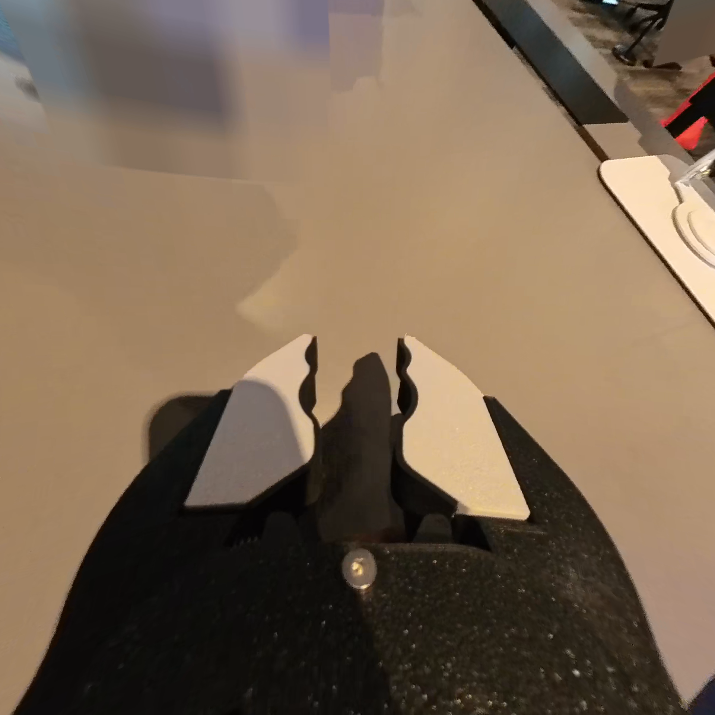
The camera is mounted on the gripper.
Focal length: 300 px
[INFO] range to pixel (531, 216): 0.256 m
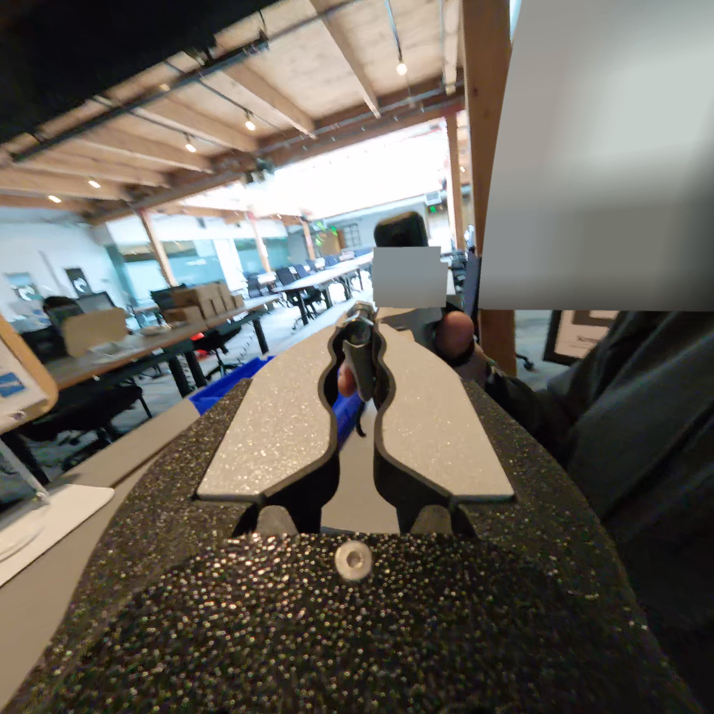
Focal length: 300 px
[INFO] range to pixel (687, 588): 0.159 m
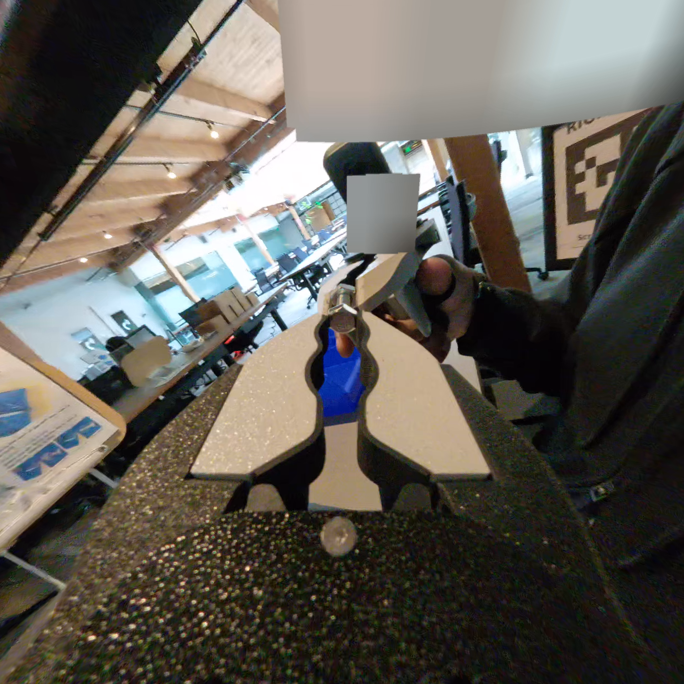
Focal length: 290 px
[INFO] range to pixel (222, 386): 0.087 m
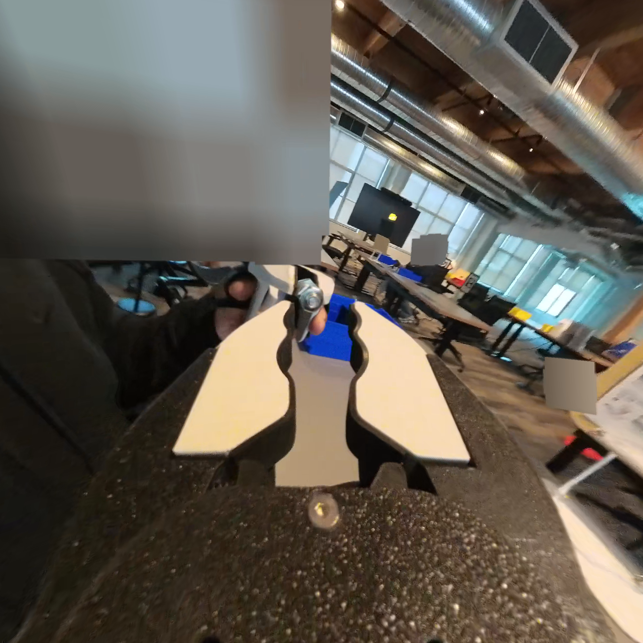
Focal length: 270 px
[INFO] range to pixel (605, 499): 2.105 m
